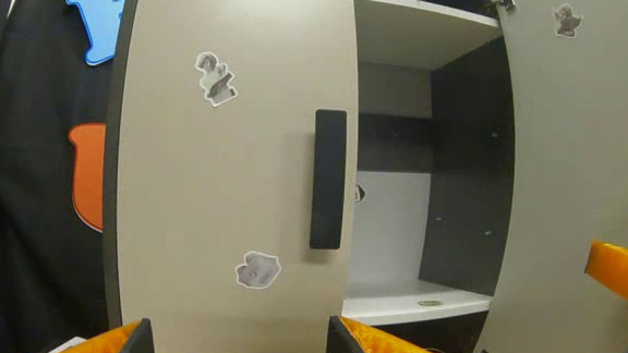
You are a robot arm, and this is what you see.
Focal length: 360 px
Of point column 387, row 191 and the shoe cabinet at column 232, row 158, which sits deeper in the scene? My answer is point column 387, row 191.
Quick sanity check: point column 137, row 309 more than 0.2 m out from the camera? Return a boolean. True
